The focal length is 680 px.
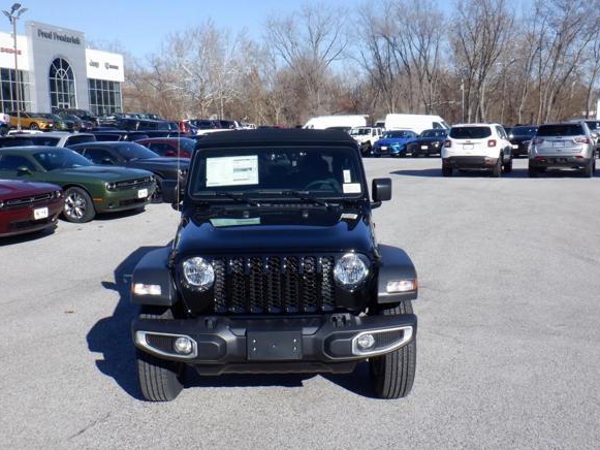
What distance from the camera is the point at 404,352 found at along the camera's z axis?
4470mm

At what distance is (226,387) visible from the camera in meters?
4.97

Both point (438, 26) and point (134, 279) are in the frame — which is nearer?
point (134, 279)

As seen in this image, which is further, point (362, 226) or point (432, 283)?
point (432, 283)

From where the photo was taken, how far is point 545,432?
4.21 m

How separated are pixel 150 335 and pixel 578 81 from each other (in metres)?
72.8

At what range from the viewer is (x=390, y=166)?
29.0 metres

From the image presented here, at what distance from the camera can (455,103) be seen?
261 feet

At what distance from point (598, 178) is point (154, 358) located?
2066 cm

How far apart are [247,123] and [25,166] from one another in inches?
1768

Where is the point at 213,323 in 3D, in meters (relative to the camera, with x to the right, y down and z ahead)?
(-0.52, 0.59, 4.10)

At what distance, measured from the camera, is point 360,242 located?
4.50m

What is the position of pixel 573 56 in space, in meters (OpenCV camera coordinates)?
(25.21, -15.56, 63.23)

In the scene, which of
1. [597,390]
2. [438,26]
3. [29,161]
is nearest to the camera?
[597,390]

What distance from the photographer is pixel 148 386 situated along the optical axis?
4.55 meters

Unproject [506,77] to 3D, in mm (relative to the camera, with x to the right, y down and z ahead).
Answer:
(21594, -15385, 71722)

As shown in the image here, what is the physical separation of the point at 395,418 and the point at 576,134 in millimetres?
18811

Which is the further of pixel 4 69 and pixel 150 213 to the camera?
pixel 4 69

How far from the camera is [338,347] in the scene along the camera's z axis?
158 inches

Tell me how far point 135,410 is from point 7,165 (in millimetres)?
10375

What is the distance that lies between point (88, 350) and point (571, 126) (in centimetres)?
1887

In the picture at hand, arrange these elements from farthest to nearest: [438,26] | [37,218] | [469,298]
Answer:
[438,26] → [37,218] → [469,298]

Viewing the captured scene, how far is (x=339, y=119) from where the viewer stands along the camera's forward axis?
47226 millimetres
